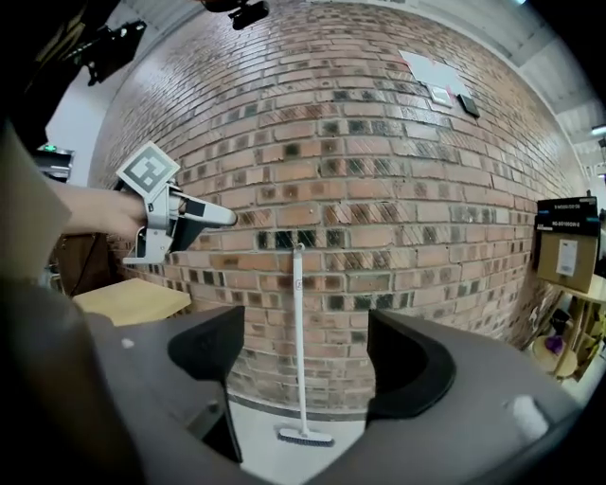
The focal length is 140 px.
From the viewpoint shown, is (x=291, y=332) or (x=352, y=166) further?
(x=291, y=332)

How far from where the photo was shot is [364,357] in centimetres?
36.9

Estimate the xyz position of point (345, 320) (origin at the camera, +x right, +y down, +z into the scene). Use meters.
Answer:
(0.112, 0.226, 0.367)

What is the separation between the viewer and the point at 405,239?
0.322m

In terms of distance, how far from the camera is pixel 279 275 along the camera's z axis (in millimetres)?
381

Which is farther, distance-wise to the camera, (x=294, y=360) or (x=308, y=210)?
(x=294, y=360)

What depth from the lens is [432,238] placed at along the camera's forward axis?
309 millimetres

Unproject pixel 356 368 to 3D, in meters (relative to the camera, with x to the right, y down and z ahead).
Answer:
(0.173, 0.433, 0.376)

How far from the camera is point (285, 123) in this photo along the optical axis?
1.107ft

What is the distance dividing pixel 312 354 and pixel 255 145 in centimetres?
66.8

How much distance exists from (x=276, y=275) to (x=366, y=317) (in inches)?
11.02

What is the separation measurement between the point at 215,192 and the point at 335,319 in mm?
521

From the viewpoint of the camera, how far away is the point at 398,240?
0.326 meters

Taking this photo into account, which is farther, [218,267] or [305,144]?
[218,267]

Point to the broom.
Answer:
(298, 342)

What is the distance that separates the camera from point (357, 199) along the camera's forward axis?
333 millimetres

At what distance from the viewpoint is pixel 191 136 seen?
38.9cm

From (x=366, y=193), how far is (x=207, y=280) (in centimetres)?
55.6
